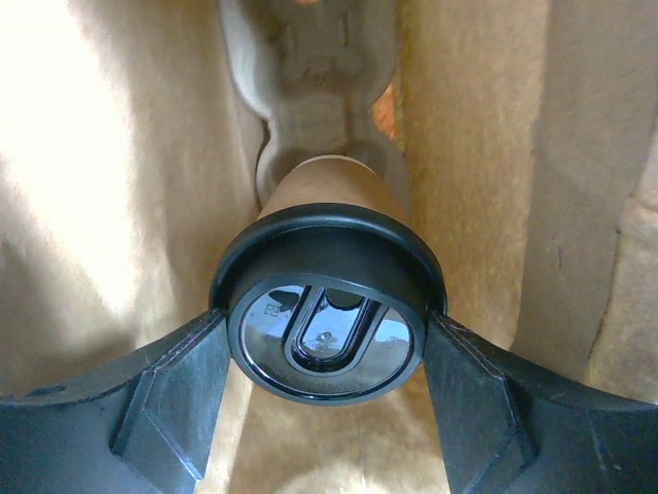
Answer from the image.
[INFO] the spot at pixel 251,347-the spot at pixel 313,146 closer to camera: The spot at pixel 251,347.
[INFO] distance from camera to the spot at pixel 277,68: 20 cm.
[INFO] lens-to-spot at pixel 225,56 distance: 20 cm.
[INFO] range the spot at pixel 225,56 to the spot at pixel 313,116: 5 cm.
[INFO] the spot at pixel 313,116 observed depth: 21 cm.
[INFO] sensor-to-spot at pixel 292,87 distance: 21 cm.
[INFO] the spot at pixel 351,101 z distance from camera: 21 cm.
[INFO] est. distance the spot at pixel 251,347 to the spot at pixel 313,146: 12 cm.
